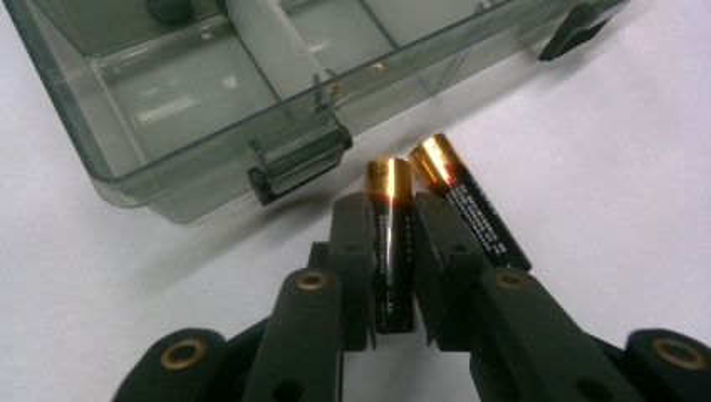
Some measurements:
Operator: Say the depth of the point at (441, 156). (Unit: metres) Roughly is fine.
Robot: 0.12 m.
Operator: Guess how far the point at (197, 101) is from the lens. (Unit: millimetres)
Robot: 118 mm.
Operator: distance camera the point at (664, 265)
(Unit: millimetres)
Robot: 127 mm.
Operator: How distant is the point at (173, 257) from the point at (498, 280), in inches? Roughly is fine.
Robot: 3 in.
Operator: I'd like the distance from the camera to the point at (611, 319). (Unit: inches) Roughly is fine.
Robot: 5 in.
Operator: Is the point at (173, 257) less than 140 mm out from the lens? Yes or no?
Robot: Yes.
